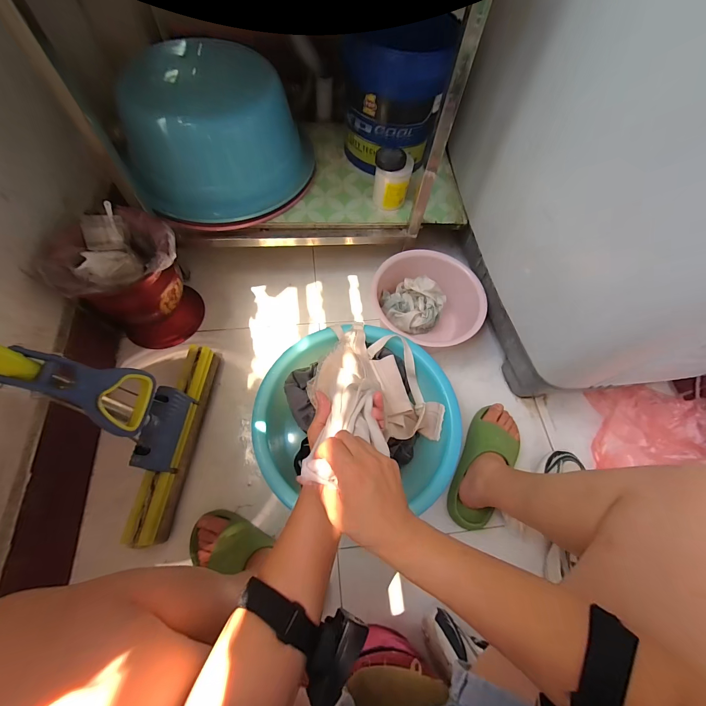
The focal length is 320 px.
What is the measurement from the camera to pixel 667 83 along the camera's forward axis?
0.37m

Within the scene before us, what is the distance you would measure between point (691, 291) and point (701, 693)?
446mm

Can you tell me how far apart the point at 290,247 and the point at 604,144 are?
70.8 cm

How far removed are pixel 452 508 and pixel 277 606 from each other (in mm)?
443

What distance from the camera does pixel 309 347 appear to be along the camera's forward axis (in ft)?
2.13

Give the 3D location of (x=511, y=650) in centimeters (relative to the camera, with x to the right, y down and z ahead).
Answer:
(11.9, 22.3, 23.8)

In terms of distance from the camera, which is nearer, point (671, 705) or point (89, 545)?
point (671, 705)

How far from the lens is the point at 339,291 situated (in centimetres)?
87.1

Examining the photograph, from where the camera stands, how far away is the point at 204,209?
0.71m

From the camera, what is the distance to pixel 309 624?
0.29m

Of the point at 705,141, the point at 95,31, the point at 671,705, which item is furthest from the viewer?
the point at 95,31

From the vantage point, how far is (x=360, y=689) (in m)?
0.40

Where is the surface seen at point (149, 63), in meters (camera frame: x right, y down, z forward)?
(-0.413, -0.589, 0.645)

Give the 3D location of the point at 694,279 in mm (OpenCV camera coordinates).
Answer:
(447, -97, 415)

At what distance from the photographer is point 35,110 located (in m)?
0.61

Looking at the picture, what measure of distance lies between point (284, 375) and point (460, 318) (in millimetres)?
457

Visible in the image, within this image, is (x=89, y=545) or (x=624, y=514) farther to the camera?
(x=89, y=545)

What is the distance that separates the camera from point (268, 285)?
85.1 centimetres

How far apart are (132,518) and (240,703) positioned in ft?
1.45

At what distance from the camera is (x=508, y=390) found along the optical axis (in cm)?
77.1

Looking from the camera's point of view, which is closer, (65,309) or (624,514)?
(624,514)

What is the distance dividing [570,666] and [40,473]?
2.473ft

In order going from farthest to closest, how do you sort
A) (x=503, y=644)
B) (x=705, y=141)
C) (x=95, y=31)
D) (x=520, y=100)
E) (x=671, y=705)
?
(x=95, y=31)
(x=520, y=100)
(x=705, y=141)
(x=503, y=644)
(x=671, y=705)
